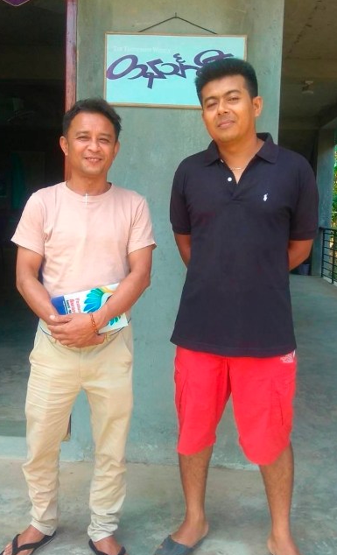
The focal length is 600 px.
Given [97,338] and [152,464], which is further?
[152,464]

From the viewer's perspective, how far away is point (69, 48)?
9.84 feet

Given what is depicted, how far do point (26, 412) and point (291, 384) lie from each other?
0.99 m

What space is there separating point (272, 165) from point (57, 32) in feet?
18.6

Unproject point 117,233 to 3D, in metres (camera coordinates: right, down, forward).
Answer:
(-0.18, -0.16, 2.15)

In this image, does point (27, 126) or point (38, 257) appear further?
point (27, 126)

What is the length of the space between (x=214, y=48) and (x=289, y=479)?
199cm

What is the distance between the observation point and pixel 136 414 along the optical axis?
3.16 m

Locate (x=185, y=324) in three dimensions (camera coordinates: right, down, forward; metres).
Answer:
(0.06, 0.17, 2.25)

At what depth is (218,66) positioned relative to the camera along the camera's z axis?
212 cm

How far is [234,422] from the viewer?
3116 millimetres

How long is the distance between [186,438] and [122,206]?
2.97 feet

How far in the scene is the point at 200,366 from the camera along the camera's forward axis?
223 centimetres

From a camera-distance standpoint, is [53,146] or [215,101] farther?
[53,146]

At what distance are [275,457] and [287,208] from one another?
91cm

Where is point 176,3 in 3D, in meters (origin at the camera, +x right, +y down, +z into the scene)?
(0.04, -1.34, 2.93)

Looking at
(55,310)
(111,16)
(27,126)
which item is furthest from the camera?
(27,126)

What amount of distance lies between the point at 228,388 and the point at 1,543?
3.68 ft

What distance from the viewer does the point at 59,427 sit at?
88.2 inches

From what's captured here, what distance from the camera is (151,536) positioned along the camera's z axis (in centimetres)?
252

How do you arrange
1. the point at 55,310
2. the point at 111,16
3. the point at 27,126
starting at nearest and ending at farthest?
the point at 55,310 < the point at 111,16 < the point at 27,126

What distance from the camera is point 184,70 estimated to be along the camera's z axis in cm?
292

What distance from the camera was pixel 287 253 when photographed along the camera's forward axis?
2.24 metres
